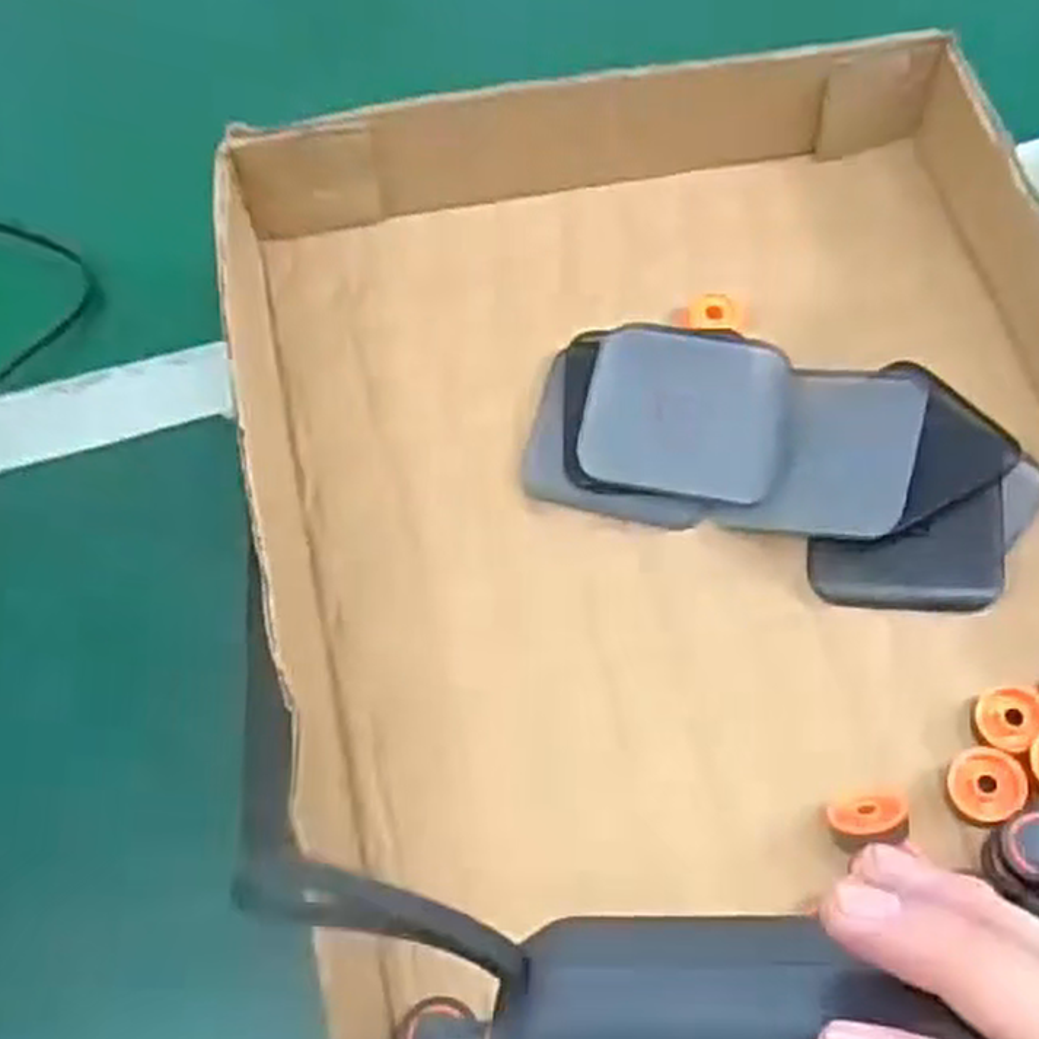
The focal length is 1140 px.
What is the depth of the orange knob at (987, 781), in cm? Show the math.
Endpoints: (944, 786), (1030, 786)
True span ≈ 3.0 cm
Span in the image = 1030 − 944 = 86 px
Distance = focal length × true span / span in the image = 1140 × 3.0 / 86 = 39.8 cm
